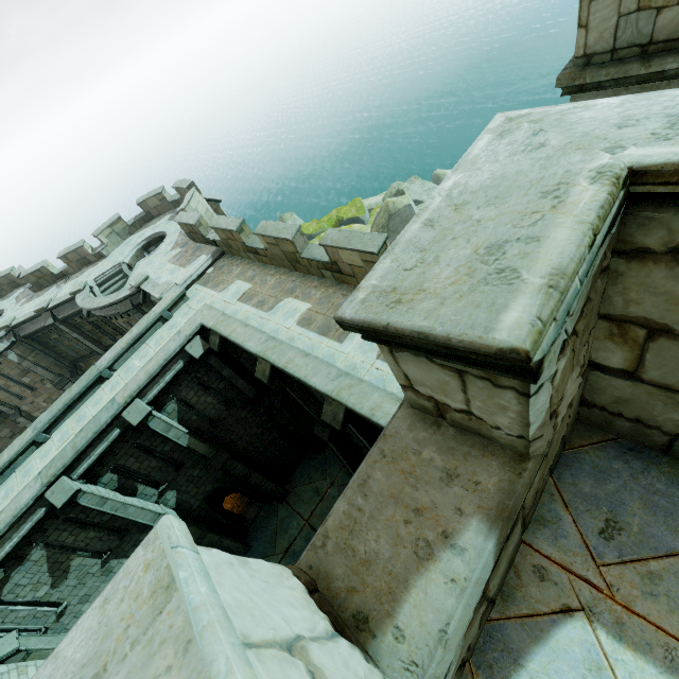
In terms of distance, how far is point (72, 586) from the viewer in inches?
507

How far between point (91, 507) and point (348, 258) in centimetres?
1252

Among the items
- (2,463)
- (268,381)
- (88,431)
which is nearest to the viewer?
(268,381)

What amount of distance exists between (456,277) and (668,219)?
62 cm

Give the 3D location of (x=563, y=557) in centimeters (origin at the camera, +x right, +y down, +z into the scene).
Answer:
(114, 111, 173)

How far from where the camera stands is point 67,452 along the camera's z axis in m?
11.4

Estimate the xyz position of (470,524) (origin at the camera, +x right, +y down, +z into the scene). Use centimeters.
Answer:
(49, 69, 127)

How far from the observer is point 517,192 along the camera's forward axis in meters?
1.12

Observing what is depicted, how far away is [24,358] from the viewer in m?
23.8

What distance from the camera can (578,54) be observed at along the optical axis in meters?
4.63

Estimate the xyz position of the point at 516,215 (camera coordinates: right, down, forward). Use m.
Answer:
(0.54, -0.38, 1.04)

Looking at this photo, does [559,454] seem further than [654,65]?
No

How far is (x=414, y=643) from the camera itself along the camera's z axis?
1133mm

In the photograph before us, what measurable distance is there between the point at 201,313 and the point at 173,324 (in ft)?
8.15

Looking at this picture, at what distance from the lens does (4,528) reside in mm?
10484

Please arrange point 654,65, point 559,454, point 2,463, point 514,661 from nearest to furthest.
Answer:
point 514,661 < point 559,454 < point 654,65 < point 2,463

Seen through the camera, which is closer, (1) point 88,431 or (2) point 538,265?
(2) point 538,265

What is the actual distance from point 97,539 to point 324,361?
12.0 meters

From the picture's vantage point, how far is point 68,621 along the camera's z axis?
517 inches

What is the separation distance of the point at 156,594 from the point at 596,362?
1903 mm

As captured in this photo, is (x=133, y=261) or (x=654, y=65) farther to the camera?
(x=133, y=261)

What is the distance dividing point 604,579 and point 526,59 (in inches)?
3901

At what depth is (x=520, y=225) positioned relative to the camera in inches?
39.5
